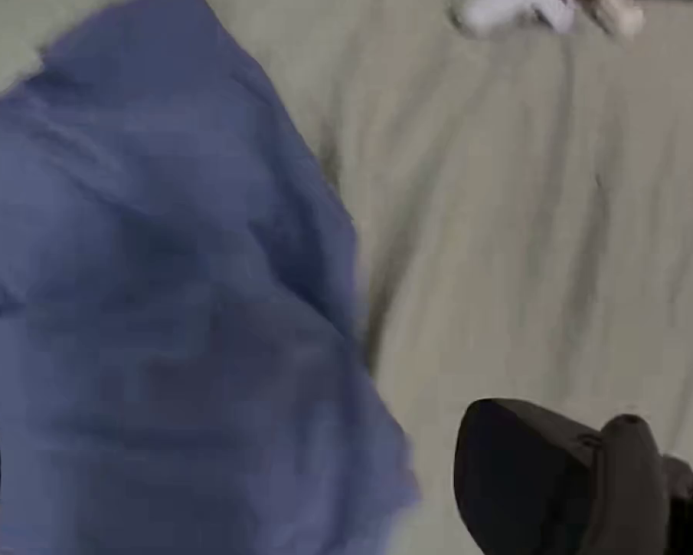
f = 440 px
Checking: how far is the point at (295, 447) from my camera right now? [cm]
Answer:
The point at (295, 447) sits about 19.8 centimetres away.
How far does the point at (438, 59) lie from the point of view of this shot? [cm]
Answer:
29.7 centimetres.
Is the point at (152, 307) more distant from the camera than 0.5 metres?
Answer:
No
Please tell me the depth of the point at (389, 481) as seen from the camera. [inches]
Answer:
Close to 7.8 inches.
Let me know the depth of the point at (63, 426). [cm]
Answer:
Looks like 18.8 centimetres.
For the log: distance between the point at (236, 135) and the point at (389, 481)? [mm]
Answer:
Estimated: 212 millimetres.
